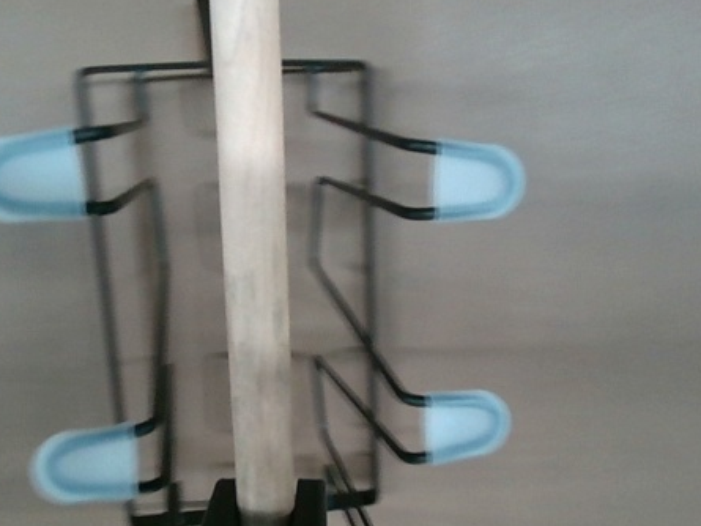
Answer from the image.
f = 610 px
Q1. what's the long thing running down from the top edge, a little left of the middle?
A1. a pale wooden stick

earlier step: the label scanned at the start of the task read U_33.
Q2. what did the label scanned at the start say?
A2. the label said U_33.

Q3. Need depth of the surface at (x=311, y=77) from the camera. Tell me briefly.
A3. Looks like 29.6 centimetres.

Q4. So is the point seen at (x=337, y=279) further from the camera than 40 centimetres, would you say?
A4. No

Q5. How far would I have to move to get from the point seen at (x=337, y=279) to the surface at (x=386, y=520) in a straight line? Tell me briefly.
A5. About 14.1 centimetres.

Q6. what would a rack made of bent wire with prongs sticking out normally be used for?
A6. it's normally used for hanging or holding things like cups or kitchen items.

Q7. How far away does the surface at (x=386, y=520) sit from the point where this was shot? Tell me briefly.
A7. Close to 34.0 centimetres.

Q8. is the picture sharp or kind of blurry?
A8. a bit blurry

